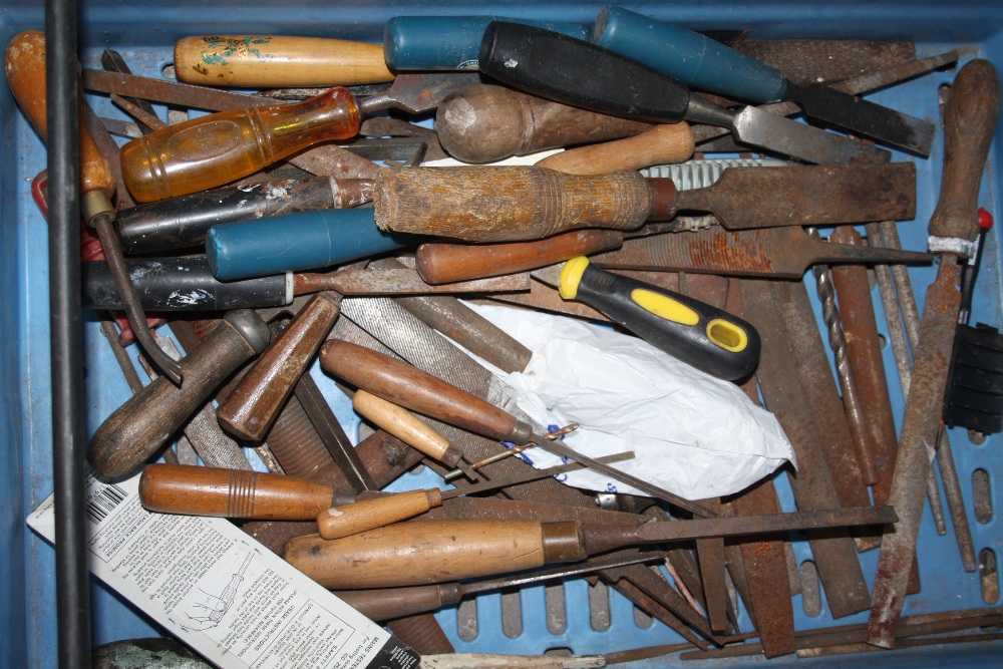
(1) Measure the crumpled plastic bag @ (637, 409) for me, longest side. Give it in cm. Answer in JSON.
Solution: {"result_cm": 20.7}
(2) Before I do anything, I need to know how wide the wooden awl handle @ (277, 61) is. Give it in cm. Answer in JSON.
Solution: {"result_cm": 3.1}
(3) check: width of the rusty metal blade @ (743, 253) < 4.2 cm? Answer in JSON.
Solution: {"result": true}
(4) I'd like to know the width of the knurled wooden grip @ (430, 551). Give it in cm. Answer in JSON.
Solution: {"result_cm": 3.4}
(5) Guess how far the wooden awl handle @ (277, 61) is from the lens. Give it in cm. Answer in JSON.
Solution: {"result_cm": 59.2}
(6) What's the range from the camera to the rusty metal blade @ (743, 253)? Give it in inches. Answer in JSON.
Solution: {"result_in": 24.3}
